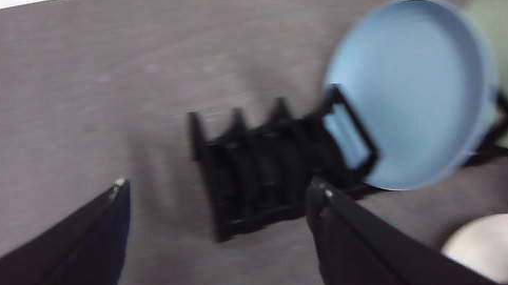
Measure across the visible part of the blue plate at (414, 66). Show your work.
True size ≈ 19.3 cm
Opposite edges: (381, 7), (452, 170)
Apparent size = √((452 - 381)² + (170 - 7)²) = 178 px
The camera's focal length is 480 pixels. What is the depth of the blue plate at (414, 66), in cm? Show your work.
Distance from the camera = focal length × true size / apparent size = 480 × 19.3 / 178 = 52.0 cm
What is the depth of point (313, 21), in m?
0.74
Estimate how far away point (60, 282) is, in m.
0.09
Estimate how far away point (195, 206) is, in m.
0.54
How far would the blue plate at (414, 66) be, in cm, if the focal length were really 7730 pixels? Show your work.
Distance from the camera = focal length × true size / apparent size = 7730 × 19.3 / 178 = 838.1 cm
